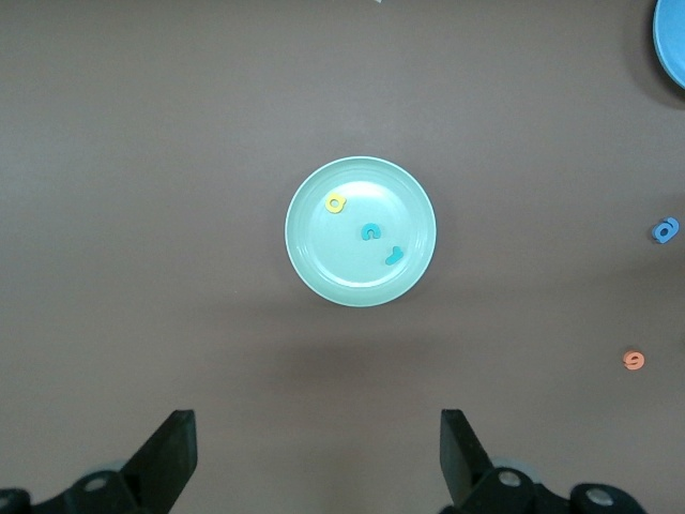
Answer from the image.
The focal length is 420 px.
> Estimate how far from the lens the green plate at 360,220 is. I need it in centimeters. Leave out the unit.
55.8
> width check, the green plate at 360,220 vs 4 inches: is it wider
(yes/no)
yes
